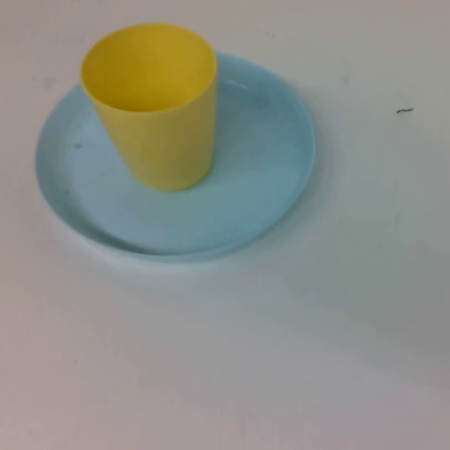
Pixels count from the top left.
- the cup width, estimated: 6.9 cm
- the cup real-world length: 10.0 cm
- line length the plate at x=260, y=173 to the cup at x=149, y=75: 9.6 cm
